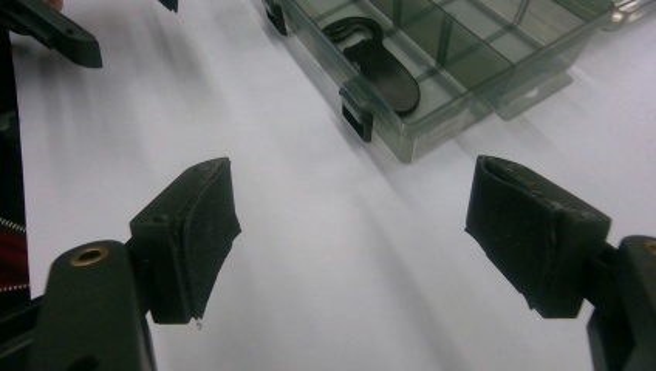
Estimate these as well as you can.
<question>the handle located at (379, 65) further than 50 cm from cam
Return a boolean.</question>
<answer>False</answer>
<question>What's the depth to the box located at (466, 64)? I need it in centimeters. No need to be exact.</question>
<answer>20 cm</answer>
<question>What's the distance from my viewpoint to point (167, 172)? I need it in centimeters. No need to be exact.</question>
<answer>22 cm</answer>
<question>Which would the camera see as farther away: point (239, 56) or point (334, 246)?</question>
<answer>Point (239, 56)</answer>
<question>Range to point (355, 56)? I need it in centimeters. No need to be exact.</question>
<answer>23 cm</answer>
